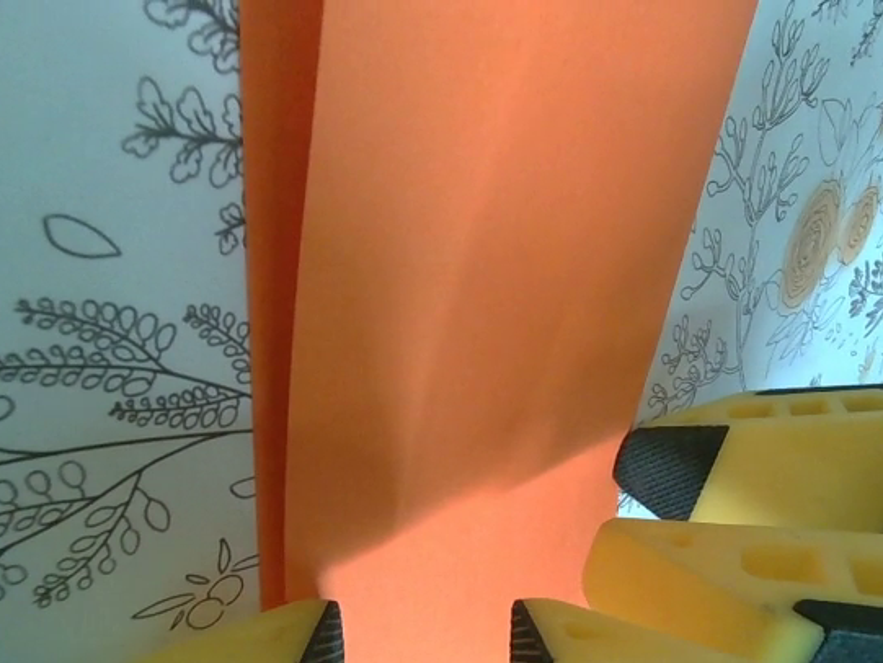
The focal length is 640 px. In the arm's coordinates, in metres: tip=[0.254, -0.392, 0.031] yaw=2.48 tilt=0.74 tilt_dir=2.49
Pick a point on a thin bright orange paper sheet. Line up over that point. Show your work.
Thin bright orange paper sheet: pixel (510, 154)
Where the gripper would land: (367, 577)
Error right in the picture ≈ 0.028 m
Error up in the picture ≈ 0.063 m
Picture right, in the arm's axes = (cos(yaw), sin(yaw)) = (cos(2.48), sin(2.48)) = (-0.789, 0.614)
Picture up, in the arm's axes = (-sin(yaw), cos(yaw)) = (-0.614, -0.789)
Move = error right × picture right + error up × picture up = 0.028 × (-0.789, 0.614) + 0.063 × (-0.614, -0.789) = (-0.061, -0.033) m
Target = tip + move = (0.254, -0.392) + (-0.061, -0.033) = (0.193, -0.425) m
Distance to move = √((-0.061)² + (-0.033)²) = 0.069 m
Lined up before moving (within 0.02 m)? 0.069 ≥ 0.02, so no
